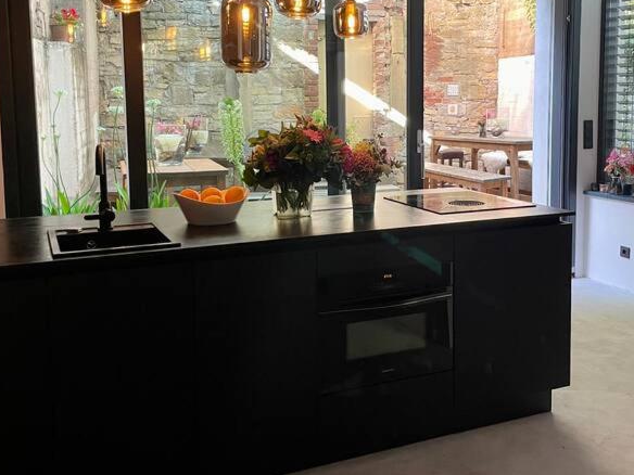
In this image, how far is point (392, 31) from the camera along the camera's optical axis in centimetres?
467

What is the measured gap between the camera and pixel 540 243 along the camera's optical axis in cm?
308

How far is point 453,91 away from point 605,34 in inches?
193

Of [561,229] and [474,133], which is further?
[474,133]

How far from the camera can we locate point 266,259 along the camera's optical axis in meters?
2.62

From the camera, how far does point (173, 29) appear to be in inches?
162

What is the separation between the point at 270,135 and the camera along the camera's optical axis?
2.92 meters

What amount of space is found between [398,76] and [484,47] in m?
5.82

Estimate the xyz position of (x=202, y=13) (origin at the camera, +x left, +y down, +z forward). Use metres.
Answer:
(0.66, -1.30, 4.18)

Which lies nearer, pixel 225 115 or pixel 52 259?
pixel 52 259

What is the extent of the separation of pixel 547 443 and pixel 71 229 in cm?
207

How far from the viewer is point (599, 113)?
5302 millimetres

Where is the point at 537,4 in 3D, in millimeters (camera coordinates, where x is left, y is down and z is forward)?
(-1715, -1811, 5385)

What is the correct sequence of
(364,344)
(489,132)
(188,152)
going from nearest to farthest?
(364,344), (188,152), (489,132)

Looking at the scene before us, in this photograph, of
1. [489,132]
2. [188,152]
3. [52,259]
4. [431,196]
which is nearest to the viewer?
[52,259]

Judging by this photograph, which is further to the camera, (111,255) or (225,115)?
(225,115)

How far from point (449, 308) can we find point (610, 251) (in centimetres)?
286

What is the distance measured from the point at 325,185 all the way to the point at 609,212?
87.2 inches

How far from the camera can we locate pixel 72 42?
156 inches

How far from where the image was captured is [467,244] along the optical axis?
2.95m

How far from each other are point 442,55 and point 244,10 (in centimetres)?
798

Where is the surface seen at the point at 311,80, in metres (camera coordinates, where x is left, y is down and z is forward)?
(0.04, -0.98, 4.48)

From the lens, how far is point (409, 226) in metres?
2.85
